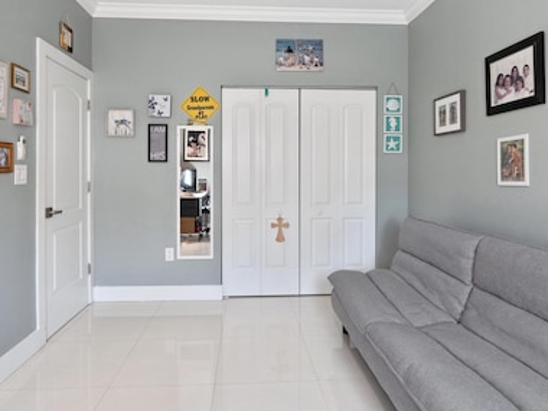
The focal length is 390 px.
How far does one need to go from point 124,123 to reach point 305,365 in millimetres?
2617

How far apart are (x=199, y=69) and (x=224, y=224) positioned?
4.93 feet

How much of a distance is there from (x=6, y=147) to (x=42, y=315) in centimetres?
121

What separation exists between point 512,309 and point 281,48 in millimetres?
2901

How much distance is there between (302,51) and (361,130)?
967 mm

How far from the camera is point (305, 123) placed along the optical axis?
3781 mm

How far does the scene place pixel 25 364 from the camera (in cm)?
254

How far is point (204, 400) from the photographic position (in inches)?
85.5

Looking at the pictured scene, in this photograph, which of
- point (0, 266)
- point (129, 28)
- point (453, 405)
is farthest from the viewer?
point (129, 28)

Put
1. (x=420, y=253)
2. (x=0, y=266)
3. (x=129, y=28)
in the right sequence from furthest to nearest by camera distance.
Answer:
(x=129, y=28), (x=420, y=253), (x=0, y=266)

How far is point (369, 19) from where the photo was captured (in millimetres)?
3721

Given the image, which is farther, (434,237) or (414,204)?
(414,204)

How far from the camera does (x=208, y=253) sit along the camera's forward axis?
3.84 m

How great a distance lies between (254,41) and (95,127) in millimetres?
1717

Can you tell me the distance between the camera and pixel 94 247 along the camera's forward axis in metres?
3.68

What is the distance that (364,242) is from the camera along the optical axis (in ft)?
12.9

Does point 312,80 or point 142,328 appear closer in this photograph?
point 142,328

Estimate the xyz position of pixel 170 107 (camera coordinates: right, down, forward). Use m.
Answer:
(-0.98, -0.94, 3.64)

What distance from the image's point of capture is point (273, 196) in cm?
383

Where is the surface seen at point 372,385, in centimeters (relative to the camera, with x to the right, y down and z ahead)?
(57, 103, 234)

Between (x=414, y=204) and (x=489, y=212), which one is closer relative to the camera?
(x=489, y=212)

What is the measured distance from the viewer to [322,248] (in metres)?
3.93

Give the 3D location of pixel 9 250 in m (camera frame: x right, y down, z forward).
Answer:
(-1.62, 0.27, 2.37)
